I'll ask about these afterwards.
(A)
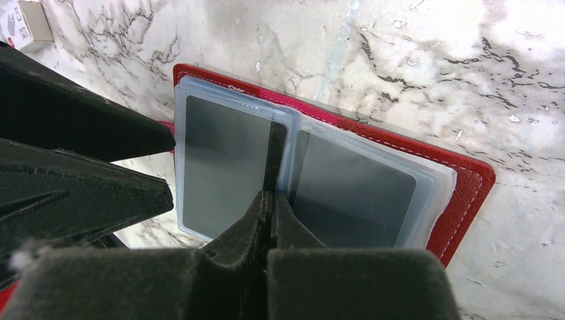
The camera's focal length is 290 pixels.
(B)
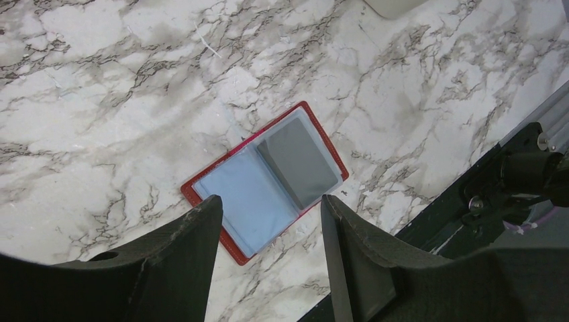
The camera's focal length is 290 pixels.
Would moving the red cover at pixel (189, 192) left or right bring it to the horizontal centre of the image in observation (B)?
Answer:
Right
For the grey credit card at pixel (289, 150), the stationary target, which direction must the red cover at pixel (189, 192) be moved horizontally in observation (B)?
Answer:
Right
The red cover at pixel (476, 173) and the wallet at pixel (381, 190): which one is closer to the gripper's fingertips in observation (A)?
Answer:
The wallet
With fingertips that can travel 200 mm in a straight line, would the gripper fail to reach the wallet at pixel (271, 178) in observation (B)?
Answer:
Nope
